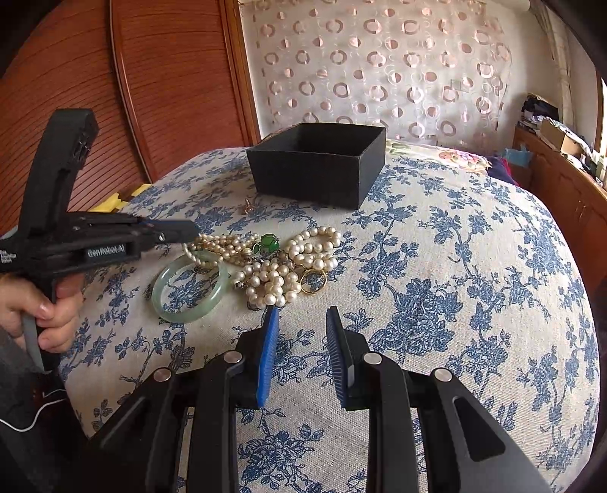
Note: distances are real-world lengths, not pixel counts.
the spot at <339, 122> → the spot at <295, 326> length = 85 in
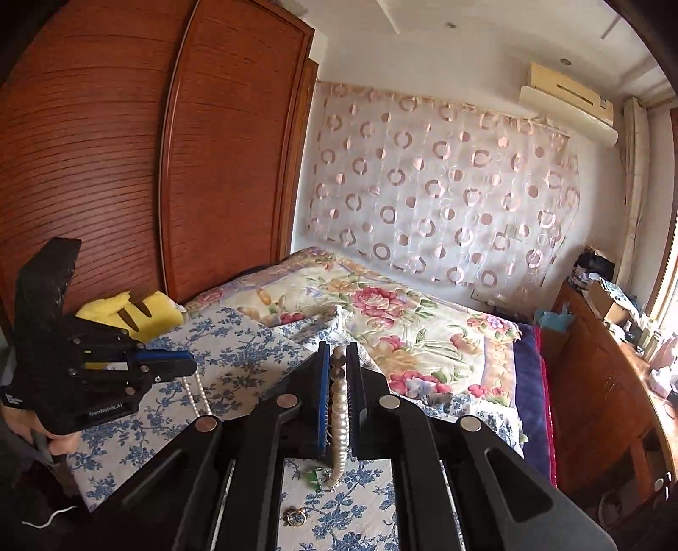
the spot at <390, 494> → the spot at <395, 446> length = 11 in
